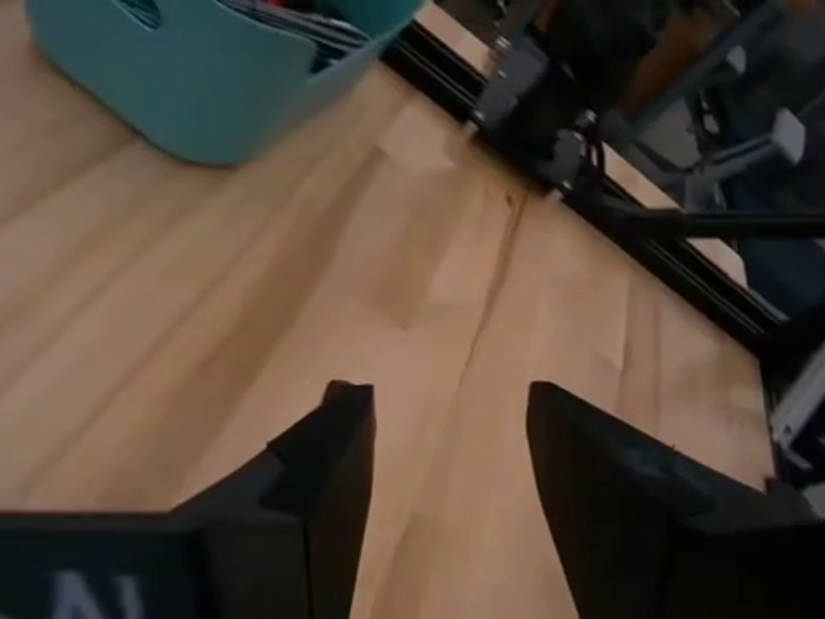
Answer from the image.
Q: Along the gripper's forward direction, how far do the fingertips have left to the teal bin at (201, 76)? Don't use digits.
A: twenty-one centimetres
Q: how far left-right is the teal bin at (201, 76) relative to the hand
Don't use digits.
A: left twelve centimetres
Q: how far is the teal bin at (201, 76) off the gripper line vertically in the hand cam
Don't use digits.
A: up seven centimetres
